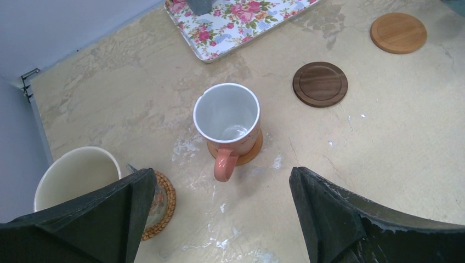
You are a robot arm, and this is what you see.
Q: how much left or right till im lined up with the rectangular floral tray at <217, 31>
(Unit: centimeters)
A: My estimate is 3.0cm to the left.
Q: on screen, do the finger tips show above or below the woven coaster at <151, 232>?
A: In the photo, the finger tips are above the woven coaster at <151, 232>.
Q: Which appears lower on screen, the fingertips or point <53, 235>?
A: In the photo, point <53, 235> appears lower than the fingertips.
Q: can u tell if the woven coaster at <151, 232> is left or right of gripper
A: Confirmed: left.
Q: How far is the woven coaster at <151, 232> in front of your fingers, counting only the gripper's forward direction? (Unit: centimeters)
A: About 4.4cm along the axis.
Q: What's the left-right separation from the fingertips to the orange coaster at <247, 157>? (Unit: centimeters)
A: About 2.6cm to the right.
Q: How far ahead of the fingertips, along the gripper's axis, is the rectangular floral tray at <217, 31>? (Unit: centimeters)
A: 39.4cm from the fingertips.
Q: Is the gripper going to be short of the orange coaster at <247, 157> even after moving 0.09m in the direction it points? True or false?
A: True
